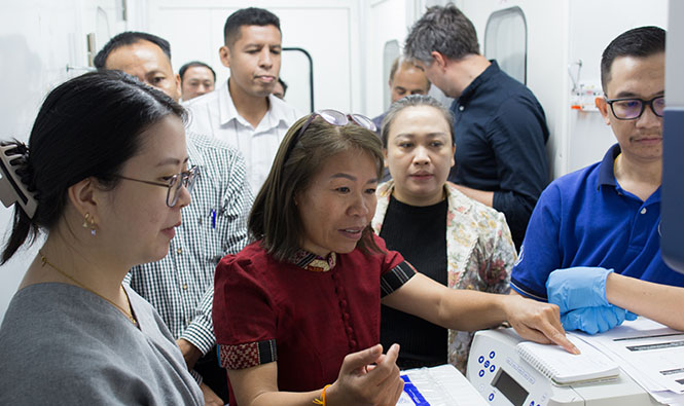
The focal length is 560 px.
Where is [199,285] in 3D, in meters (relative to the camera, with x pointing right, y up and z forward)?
(-0.44, -0.26, 1.74)

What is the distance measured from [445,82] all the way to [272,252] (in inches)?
72.7

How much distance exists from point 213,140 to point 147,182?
41.2 inches

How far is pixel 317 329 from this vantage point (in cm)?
123

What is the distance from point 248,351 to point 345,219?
0.35m

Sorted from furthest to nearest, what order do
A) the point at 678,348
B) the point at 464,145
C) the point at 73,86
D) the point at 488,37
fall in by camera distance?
1. the point at 488,37
2. the point at 464,145
3. the point at 678,348
4. the point at 73,86

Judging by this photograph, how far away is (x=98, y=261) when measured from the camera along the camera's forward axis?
935 mm

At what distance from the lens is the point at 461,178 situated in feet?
8.66

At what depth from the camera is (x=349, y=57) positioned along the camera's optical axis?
16.6 ft

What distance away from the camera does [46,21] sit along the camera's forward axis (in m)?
1.68

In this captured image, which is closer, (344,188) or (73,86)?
(73,86)

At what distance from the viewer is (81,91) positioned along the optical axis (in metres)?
0.91

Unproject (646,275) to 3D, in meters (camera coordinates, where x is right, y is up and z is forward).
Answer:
(0.76, -0.18, 1.39)

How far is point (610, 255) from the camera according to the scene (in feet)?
4.72

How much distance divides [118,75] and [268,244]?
478 millimetres

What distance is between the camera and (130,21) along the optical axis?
157 inches

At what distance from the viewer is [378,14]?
15.7 ft

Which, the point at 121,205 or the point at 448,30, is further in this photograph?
the point at 448,30

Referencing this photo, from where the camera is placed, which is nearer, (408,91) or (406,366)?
(406,366)

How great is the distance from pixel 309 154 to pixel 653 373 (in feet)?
2.64

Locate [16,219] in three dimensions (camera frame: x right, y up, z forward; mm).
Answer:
(-561, -28, 965)

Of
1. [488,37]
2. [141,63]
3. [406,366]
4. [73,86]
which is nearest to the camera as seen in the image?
[73,86]

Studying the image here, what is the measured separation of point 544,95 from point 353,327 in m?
1.85
